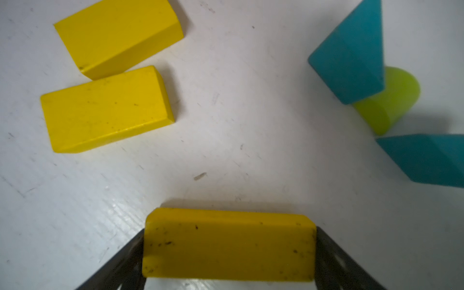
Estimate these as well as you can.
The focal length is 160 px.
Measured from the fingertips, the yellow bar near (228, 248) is 1.8 cm away.
